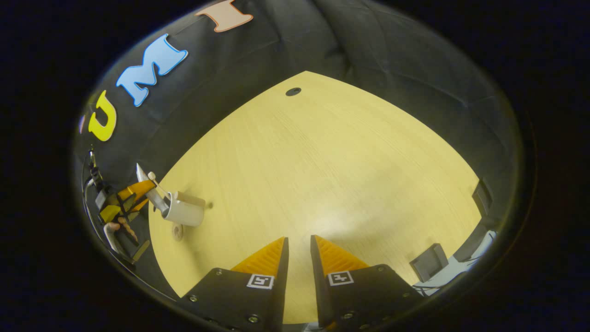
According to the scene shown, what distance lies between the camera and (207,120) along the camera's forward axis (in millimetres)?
541

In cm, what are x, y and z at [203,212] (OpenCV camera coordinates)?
(-24.1, 12.8, 31.6)

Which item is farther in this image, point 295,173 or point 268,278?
point 295,173

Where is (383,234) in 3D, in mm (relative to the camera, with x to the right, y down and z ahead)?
(126, 106, 167)

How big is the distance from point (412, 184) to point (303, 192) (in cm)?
18.7

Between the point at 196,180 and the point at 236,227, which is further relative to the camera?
the point at 196,180

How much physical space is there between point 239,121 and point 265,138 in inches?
7.42

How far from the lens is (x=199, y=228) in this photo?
0.295 meters

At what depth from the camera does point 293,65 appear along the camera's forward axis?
20.17 inches

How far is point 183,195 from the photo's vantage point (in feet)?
0.793

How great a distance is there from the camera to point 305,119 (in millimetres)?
338

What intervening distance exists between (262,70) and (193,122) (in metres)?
0.397

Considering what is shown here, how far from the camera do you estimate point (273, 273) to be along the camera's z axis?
0.253ft

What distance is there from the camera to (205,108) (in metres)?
0.493

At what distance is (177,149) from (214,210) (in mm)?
515

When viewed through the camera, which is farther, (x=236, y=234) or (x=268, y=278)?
(x=236, y=234)

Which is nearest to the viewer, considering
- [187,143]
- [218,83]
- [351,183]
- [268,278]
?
[268,278]

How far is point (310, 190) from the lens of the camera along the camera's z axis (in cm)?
24.5

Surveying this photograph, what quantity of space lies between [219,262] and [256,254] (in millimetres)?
232

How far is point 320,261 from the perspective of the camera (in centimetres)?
9.2

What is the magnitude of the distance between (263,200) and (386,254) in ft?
0.779

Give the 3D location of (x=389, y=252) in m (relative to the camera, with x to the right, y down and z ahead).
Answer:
(0.134, 0.136, 0.148)

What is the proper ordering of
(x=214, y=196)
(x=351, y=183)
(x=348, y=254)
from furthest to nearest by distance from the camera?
1. (x=214, y=196)
2. (x=351, y=183)
3. (x=348, y=254)
